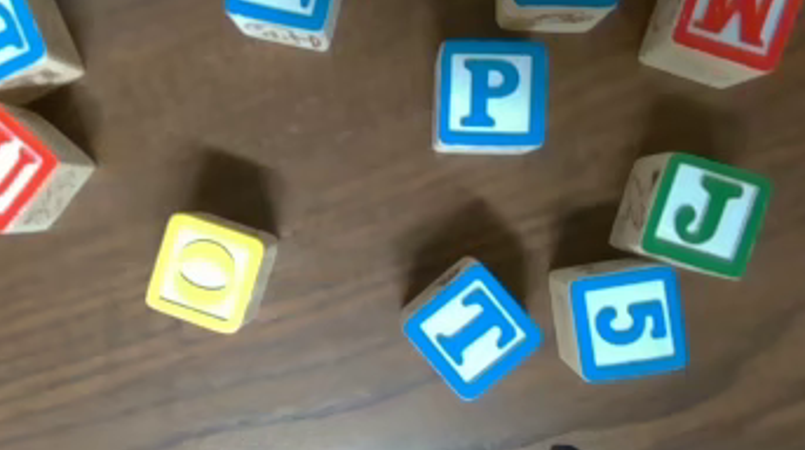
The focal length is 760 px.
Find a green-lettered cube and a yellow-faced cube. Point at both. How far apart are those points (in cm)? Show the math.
Green-lettered cube: pixel (691, 216), depth: about 21.5 cm
Yellow-faced cube: pixel (217, 256), depth: about 22.6 cm
Gap in the image plane: about 13.6 cm
Depth gap = 22.6 - 21.5 = 1.1 cm
Total distance = sqrt(gap in the image plane^2 + depth gap^2) = sqrt(13.6^2 + 1.1^2) = 13.6 cm
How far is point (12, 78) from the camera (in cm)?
23.0
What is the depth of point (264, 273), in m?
0.239
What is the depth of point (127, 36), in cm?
25.6
